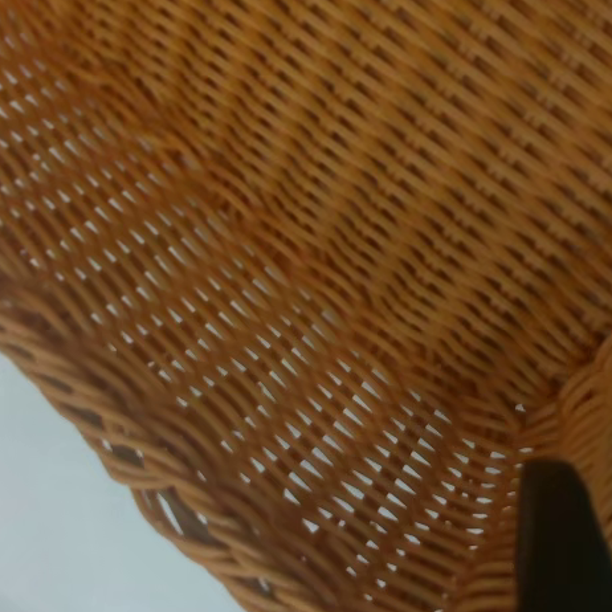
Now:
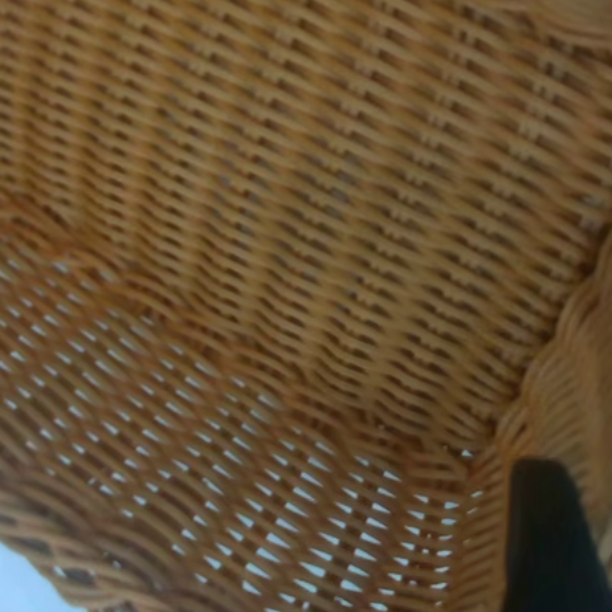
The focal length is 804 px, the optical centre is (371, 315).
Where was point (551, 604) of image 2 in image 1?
on the gripper
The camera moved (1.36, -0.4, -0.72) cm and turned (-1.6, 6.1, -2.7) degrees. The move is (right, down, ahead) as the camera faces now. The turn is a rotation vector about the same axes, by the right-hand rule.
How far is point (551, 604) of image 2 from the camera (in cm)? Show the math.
Match in image 1: it moves with the camera, so can't triangulate
Depth ≈ 8.7 cm
